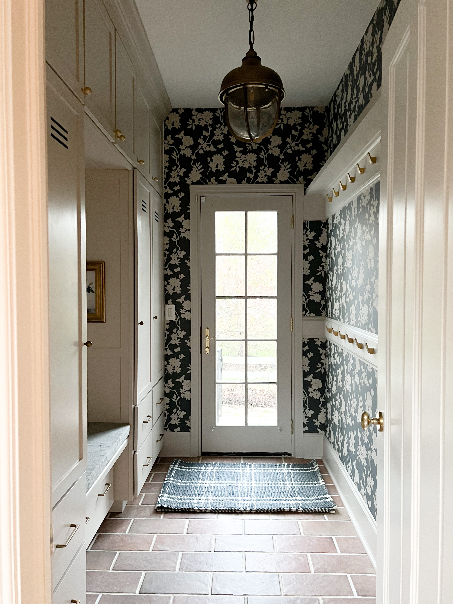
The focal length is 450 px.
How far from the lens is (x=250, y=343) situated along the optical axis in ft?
12.2

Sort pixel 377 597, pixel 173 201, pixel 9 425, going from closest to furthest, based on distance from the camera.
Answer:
1. pixel 9 425
2. pixel 377 597
3. pixel 173 201

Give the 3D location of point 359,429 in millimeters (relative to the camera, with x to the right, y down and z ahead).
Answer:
(763, 730, 2572)

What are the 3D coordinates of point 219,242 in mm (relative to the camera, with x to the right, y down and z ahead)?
(-54, -496, 3703)

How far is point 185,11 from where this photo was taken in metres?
2.35

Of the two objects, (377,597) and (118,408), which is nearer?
(377,597)

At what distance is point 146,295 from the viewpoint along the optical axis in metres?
3.03

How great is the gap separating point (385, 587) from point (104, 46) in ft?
7.51

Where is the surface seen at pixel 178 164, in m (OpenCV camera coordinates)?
(-0.40, -1.13, 3.68)

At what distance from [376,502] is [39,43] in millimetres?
2214

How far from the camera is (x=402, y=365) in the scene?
3.46 feet

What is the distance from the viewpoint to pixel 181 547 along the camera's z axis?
7.93 feet

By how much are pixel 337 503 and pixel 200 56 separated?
299cm

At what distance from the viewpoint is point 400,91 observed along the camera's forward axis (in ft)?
3.61

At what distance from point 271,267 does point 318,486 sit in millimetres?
1692

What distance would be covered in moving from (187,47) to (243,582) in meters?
2.94

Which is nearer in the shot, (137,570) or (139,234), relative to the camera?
(137,570)

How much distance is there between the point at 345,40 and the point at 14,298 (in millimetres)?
2705

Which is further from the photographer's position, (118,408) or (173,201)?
(173,201)

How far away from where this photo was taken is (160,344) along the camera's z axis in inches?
140

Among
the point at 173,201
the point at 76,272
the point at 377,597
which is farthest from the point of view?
the point at 173,201

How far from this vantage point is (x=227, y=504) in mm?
2865

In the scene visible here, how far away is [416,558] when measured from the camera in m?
0.93
